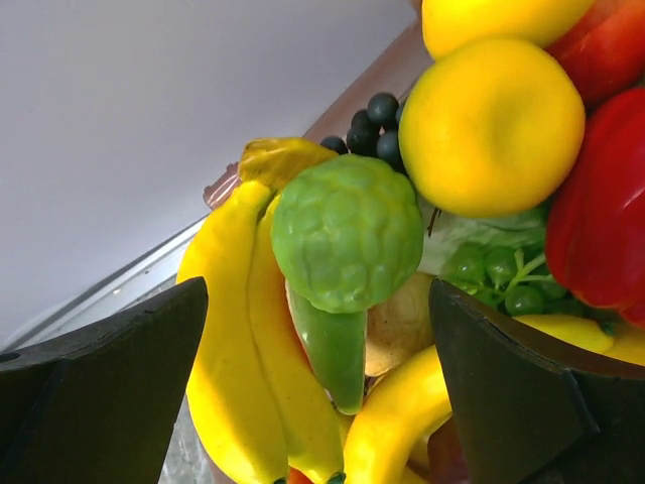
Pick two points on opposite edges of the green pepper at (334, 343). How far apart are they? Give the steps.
Physical span ≈ 3.3 cm
Edges: (306, 351), (366, 335)
Apparent span = sqrt((366 - 306)^2 + (351 - 335)^2) = 62 px
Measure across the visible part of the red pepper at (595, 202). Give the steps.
Physical span ≈ 7.9 cm
Edges: (595, 112), (595, 306)
Apparent span = 306 - 112 = 194 px
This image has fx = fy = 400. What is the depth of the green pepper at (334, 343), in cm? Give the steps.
Depth = focal length * physical span / apparent span = 400 * 3.3 / 62 = 21.3 cm
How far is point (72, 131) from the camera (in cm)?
25.9
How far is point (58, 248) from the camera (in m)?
0.403
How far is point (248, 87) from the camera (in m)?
0.275
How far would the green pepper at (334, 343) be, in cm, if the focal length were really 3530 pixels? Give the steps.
Depth = focal length * physical span / apparent span = 3530 * 3.3 / 62 = 187.9 cm
